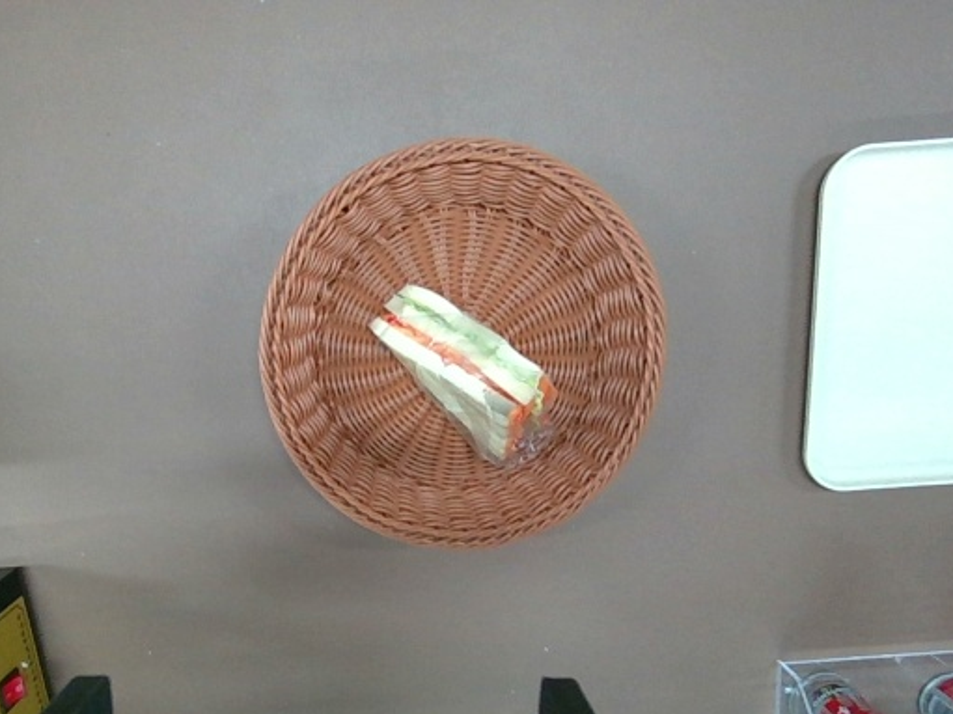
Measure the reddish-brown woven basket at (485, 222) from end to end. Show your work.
Real size ≈ 28.9 cm
Edge pixels: (461, 140), (461, 545)
Size in pixels = 545 − 140 = 405 px
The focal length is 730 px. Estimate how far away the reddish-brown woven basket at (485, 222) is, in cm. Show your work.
Depth = focal length × real size ÷ size in pixels = 730 × 28.9 ÷ 405 = 52.1 cm
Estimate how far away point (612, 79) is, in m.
0.529
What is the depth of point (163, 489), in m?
0.606
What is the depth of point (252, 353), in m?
0.579
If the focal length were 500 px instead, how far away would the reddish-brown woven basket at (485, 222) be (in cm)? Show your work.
Depth = focal length × real size ÷ size in pixels = 500 × 28.9 ÷ 405 = 35.7 cm
